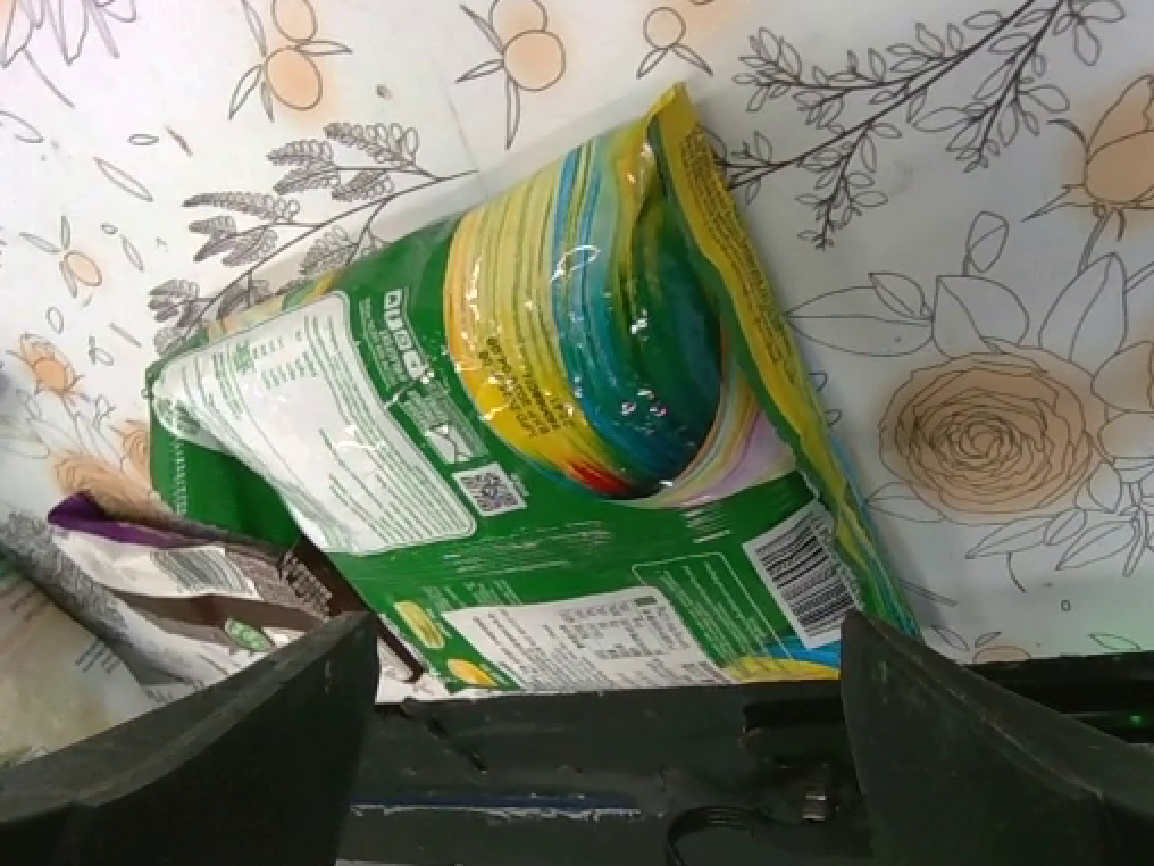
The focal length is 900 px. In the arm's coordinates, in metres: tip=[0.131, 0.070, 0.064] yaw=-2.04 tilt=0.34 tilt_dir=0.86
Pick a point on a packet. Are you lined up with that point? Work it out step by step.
Packet: pixel (539, 426)
Where the gripper would land: (659, 510)
Error right in the picture: about -0.022 m
Error up in the picture: about 0.016 m
Picture right, in the arm's axes = (cos(yaw), sin(yaw)) = (cos(-2.04), sin(-2.04)) = (-0.452, -0.892)
Picture up, in the arm's axes = (-sin(yaw), cos(yaw)) = (0.892, -0.452)
Move = error right * picture right + error up * picture up = -0.022 * (-0.452, -0.892) + 0.016 * (0.892, -0.452) = (0.024, 0.012) m
Goal = tip + move = (0.131, 0.070) + (0.024, 0.012) = (0.155, 0.082) m
Distance to move = sqrt(0.024^2 + 0.012^2) = 0.027 m
Lined up (within 0.02 m)? 0.027 >= 0.02, so no
